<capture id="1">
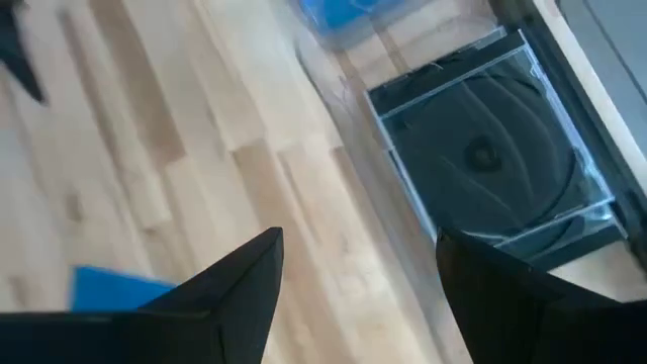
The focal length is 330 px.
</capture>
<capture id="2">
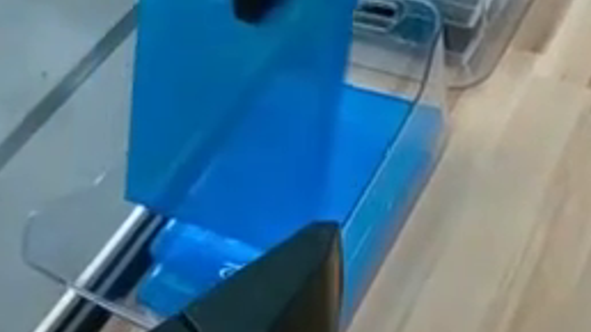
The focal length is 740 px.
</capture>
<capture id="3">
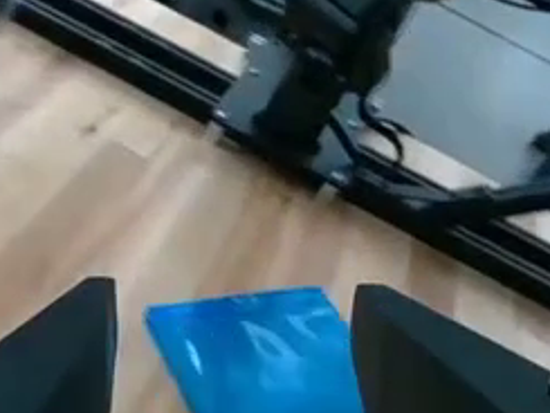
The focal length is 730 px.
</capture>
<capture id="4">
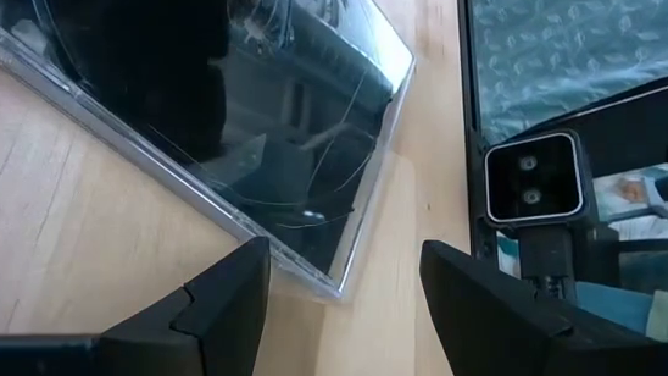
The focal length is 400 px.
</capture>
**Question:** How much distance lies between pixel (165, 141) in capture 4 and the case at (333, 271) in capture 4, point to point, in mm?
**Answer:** Just about 62 millimetres.

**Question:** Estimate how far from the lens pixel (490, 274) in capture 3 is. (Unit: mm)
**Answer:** About 666 millimetres.

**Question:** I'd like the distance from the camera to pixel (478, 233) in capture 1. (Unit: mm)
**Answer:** Depth: 251 millimetres.

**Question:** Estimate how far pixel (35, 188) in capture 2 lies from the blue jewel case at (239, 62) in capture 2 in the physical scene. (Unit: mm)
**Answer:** I get 1626 millimetres.

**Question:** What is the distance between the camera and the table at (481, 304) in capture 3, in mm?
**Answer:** Depth: 629 millimetres.

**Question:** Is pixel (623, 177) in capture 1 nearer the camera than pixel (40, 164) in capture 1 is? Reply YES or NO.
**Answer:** YES

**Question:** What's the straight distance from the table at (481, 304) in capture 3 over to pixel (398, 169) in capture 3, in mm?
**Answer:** Estimated: 145 millimetres.

